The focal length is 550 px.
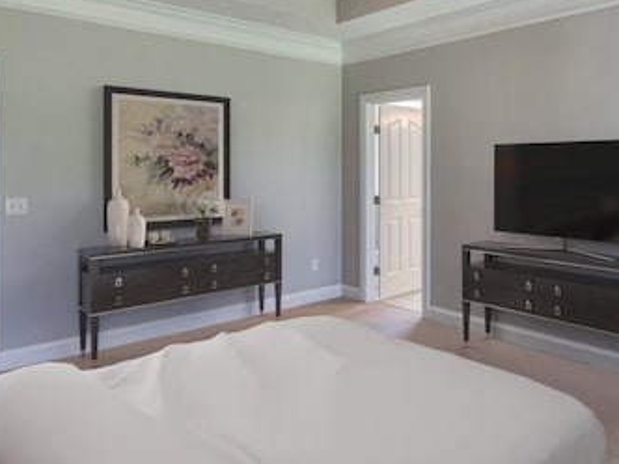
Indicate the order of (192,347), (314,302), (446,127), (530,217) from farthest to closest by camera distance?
(314,302) > (446,127) > (530,217) > (192,347)

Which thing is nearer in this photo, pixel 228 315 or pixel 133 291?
pixel 133 291

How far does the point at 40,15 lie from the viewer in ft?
13.0

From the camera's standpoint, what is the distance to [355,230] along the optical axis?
5.54m

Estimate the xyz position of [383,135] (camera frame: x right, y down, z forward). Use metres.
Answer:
(0.76, -0.98, 5.44)

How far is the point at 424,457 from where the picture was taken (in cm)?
150

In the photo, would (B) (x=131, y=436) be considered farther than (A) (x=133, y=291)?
No

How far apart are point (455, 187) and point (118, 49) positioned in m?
2.84

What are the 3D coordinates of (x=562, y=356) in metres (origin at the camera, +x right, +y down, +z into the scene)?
(1.81, 0.89, 3.81)

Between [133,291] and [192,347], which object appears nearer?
[192,347]

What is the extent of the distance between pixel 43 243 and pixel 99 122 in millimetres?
932

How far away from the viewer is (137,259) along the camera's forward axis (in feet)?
13.8

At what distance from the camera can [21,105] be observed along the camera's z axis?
3.99m

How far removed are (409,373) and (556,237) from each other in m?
2.23

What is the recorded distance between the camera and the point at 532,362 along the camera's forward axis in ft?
12.3

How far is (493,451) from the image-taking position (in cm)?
153

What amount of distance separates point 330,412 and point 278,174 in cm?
365

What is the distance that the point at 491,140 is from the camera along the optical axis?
13.6ft

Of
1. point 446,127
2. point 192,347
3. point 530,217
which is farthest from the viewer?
point 446,127

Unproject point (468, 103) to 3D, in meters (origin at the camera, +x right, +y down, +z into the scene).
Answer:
(1.31, -1.05, 4.29)

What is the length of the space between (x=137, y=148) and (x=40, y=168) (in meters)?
0.65

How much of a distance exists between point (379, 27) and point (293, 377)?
3504 millimetres

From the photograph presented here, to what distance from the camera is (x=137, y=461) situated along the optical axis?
1.48 m
